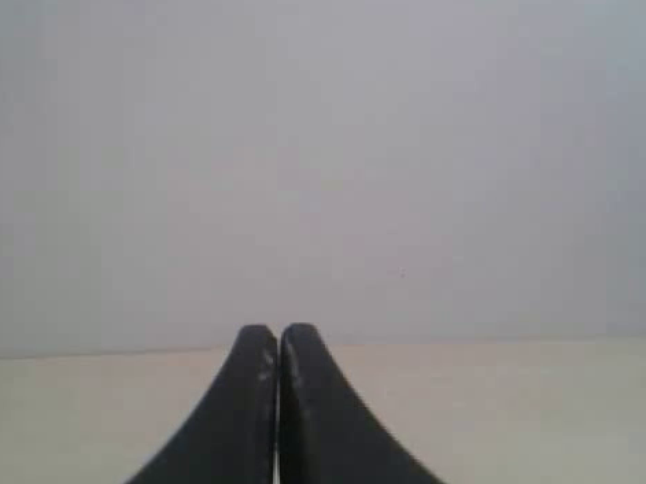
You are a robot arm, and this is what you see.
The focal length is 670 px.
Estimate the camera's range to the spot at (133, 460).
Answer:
approximately 23 in
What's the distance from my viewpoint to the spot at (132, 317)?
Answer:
approximately 28 in
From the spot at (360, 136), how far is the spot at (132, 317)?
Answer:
approximately 12 in
